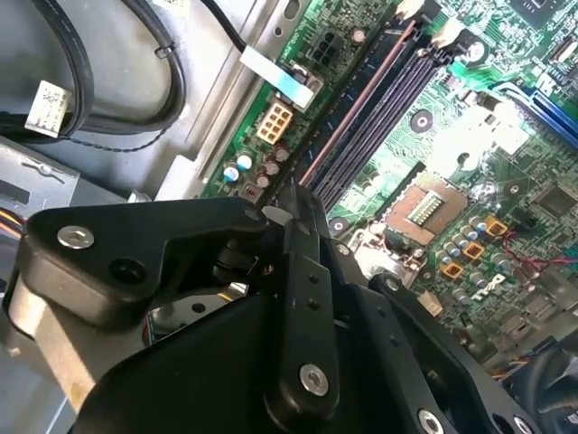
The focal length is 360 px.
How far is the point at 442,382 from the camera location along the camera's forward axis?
3.58 inches

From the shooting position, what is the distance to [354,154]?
18.8 centimetres

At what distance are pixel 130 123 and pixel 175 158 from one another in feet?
0.094

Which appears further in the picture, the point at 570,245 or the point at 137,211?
the point at 570,245

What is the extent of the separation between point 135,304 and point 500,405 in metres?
0.083

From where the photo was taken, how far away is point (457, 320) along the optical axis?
0.261m

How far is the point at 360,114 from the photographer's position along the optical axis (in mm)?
178

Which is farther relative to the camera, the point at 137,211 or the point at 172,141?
the point at 172,141

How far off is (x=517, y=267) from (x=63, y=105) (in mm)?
285

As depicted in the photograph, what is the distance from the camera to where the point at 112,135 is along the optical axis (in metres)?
0.190

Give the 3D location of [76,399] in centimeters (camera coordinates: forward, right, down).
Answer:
(6.0, -3.6, 3.1)

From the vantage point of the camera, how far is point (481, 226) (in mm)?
213

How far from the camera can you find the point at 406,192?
20.5 centimetres

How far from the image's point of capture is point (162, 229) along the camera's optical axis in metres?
0.084

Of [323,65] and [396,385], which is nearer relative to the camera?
[396,385]

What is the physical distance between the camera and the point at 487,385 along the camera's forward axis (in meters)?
0.086

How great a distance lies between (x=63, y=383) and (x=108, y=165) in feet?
0.550

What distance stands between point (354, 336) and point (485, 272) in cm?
19.3

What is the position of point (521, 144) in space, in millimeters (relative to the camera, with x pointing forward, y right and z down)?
(195, 128, -40)

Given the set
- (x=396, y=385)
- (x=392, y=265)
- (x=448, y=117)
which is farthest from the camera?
(x=392, y=265)

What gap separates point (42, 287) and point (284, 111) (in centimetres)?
13.0

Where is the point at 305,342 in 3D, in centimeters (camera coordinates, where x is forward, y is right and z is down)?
(6.9, 0.3, 2.4)

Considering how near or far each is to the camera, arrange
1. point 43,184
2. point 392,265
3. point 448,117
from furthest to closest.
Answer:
point 392,265 → point 448,117 → point 43,184
